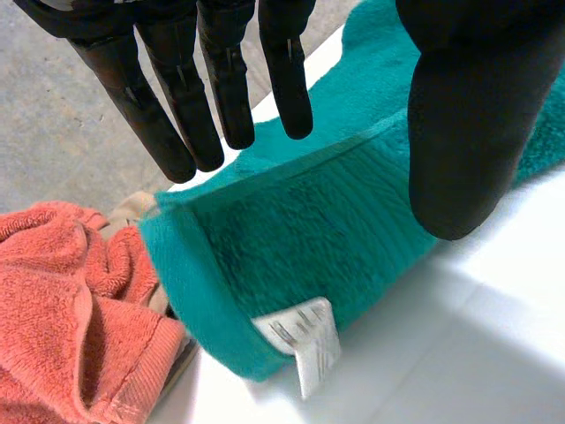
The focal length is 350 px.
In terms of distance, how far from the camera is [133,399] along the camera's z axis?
147 millimetres

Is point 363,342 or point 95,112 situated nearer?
point 363,342

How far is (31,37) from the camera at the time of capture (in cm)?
47.1

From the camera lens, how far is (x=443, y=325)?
0.13 m

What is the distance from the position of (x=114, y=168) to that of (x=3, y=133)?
151 millimetres

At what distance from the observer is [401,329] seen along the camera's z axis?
143 millimetres

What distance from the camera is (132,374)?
0.16 metres

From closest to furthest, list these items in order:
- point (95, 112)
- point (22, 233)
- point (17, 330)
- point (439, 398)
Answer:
point (439, 398) < point (17, 330) < point (22, 233) < point (95, 112)

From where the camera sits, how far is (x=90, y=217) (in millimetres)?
358

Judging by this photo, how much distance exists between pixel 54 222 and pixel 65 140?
31.7cm

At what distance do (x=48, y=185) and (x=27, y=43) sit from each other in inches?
8.03

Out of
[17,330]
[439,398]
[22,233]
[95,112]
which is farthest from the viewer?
[95,112]

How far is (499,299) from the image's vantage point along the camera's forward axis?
0.424 feet

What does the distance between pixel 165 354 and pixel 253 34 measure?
610 mm

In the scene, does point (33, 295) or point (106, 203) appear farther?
point (106, 203)

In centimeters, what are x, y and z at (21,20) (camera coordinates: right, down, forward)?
(-35.1, -26.1, 46.2)

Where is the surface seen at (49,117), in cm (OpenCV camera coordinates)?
(-34.9, -14.5, 51.3)

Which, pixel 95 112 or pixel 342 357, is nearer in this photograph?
pixel 342 357

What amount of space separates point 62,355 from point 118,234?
0.13m

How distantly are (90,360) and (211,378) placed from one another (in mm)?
62

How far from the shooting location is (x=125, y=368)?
0.541 ft

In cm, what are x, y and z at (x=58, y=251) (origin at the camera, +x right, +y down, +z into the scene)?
(-17.1, 2.8, 26.1)

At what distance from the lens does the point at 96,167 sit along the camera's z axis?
1.850 feet
